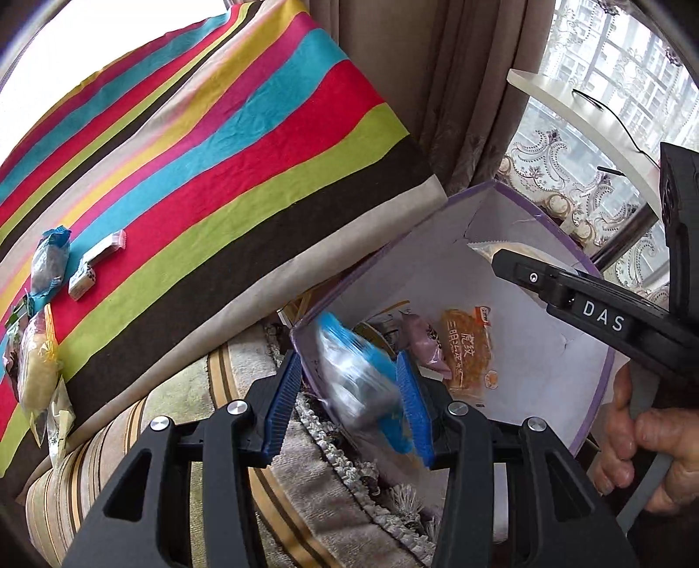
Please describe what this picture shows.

A black gripper with blue-tipped jaws is in front of a white container holding small packets, beside a surface covered in a brightly striped cloth with more packets on it, while a hand holds a device marked DAS on the right.

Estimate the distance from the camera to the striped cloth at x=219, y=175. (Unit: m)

0.22m

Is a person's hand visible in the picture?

Yes, a hand can be seen at the right side.

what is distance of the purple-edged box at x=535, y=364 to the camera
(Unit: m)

0.29m

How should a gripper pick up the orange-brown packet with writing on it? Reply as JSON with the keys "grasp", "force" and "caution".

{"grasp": "pinch it across its narrower sides", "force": "gentle", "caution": "avoid crushing the contents or tearing the wrapper"}

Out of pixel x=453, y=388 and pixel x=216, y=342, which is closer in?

pixel x=216, y=342

